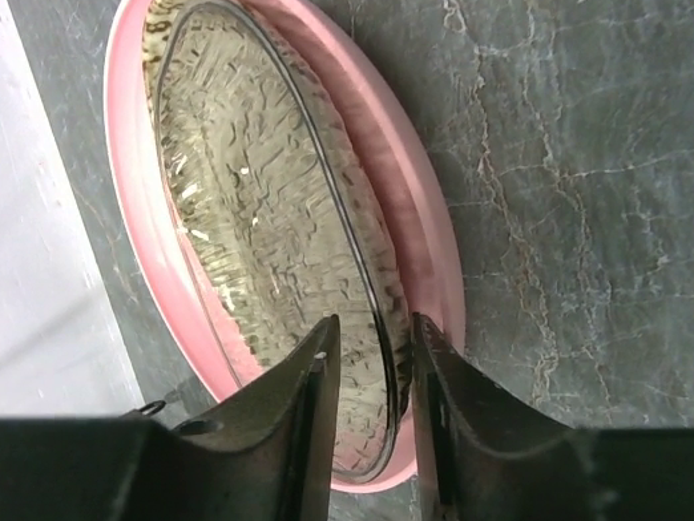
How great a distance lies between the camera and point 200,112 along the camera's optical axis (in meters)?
0.202

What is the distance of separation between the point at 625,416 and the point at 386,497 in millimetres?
137

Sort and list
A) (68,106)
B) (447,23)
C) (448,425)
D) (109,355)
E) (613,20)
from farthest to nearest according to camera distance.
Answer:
1. (109,355)
2. (68,106)
3. (447,23)
4. (613,20)
5. (448,425)

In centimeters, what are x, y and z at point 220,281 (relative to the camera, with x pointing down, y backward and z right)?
(0.9, -23.6, -5.6)

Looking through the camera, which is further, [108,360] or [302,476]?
[108,360]

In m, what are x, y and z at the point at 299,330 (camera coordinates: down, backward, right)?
(0.028, -0.208, -0.018)

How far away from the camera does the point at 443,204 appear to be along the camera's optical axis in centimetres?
12.7

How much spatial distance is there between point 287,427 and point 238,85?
0.136m

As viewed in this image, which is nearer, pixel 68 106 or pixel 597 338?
pixel 597 338

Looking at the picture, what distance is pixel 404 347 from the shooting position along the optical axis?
0.133 metres

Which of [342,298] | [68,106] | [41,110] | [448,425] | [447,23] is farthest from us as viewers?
[41,110]

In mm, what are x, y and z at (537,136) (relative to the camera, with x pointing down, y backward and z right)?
(-30, -124, 47)

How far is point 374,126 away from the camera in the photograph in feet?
0.401

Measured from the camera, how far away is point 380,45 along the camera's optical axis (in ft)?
0.491

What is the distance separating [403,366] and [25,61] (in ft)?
1.261

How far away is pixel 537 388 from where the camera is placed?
152 millimetres

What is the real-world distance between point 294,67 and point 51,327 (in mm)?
409

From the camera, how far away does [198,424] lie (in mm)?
76

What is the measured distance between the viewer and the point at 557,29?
112 mm

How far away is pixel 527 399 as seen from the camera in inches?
6.16

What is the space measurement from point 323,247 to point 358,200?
2.08 inches

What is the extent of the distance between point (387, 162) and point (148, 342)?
33.9cm

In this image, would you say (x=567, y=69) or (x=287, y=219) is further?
(x=287, y=219)
